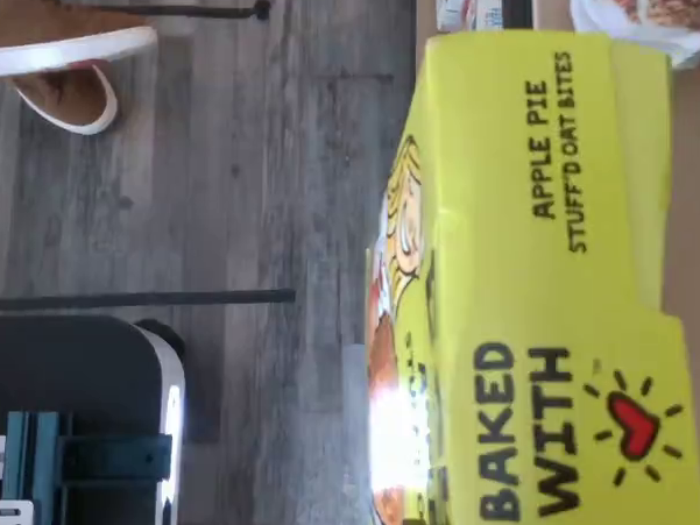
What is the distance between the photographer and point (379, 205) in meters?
1.076

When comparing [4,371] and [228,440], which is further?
[228,440]

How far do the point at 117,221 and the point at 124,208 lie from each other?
0.073 feet

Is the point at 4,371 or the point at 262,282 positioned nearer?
the point at 4,371

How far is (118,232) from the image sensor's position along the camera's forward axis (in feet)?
3.499

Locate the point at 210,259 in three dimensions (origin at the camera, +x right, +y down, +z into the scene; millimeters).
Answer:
(-210, -5, 1056)

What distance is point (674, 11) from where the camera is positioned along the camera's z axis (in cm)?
27.7

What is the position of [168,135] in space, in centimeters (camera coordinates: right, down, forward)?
(-28.3, -19.7, 110.3)

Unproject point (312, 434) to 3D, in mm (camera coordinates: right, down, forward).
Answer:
(-53, 246, 996)

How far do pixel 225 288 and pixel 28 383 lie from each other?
0.399m

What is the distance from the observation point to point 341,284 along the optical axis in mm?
1047

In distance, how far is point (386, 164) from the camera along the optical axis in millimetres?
1091

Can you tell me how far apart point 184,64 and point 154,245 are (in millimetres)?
298

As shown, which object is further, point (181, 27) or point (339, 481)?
point (181, 27)

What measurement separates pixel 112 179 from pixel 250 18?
343 mm

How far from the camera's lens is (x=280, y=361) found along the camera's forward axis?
102.0cm

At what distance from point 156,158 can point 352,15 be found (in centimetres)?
38.9

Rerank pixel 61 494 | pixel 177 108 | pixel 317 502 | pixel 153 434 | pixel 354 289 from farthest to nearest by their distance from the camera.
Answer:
pixel 177 108 → pixel 354 289 → pixel 317 502 → pixel 153 434 → pixel 61 494

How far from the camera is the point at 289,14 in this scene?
3.775 feet

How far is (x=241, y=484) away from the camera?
38.59 inches

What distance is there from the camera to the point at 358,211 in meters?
1.074

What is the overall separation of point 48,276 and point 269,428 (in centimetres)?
40.1

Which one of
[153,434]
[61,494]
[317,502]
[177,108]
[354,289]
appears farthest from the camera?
[177,108]
